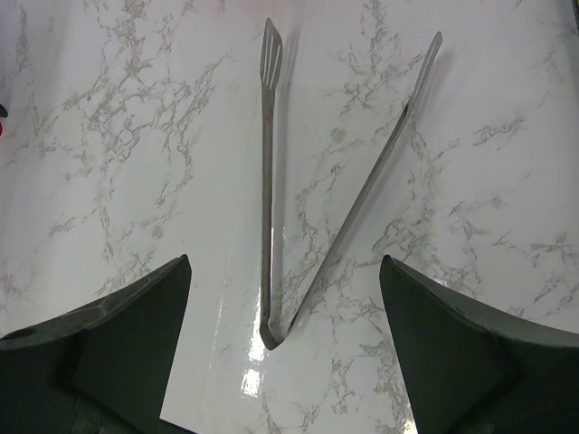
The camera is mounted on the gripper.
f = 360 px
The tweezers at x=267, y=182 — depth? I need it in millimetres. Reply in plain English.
The camera is separated from the tweezers at x=267, y=182 by 317 millimetres.
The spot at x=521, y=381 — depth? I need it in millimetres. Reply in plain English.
The camera is separated from the spot at x=521, y=381 by 60 millimetres.
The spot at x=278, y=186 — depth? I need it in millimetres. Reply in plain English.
The camera is separated from the spot at x=278, y=186 by 314 millimetres.
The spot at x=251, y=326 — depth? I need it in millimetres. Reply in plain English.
The camera is separated from the spot at x=251, y=326 by 308 millimetres.
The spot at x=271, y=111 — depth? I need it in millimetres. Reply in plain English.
The camera is separated from the spot at x=271, y=111 by 323 millimetres.
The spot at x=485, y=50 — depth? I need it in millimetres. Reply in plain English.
The camera is separated from the spot at x=485, y=50 by 276 millimetres.
